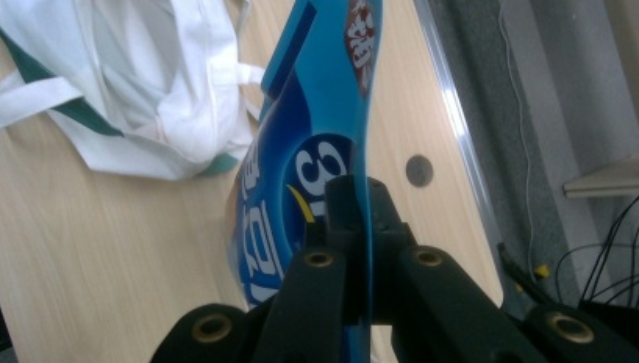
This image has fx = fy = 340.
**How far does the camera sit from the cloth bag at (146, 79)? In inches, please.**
15.2

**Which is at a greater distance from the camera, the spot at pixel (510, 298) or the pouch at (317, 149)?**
spot at pixel (510, 298)

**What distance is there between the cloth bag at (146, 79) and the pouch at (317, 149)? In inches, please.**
13.9

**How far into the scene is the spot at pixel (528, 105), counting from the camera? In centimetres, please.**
152.2

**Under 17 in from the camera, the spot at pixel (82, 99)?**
yes

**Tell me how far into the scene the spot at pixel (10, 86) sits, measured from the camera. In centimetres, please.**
34.9

